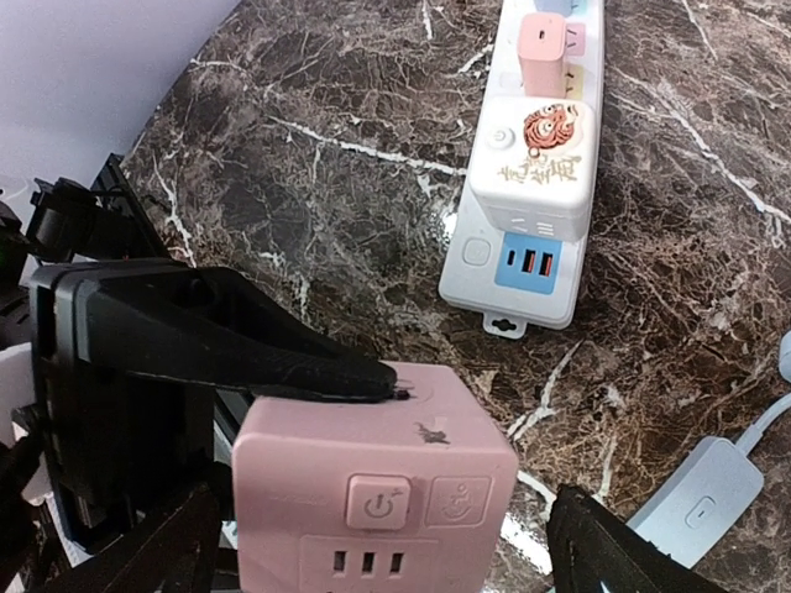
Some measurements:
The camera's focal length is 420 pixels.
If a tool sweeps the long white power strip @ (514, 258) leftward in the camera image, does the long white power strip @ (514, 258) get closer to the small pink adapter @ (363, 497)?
yes

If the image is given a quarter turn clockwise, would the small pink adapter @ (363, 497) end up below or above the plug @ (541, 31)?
above

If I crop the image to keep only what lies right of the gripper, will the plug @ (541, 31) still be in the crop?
yes

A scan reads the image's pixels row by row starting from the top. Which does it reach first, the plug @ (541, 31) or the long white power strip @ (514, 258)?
the plug

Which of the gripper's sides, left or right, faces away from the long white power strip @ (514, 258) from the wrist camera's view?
left

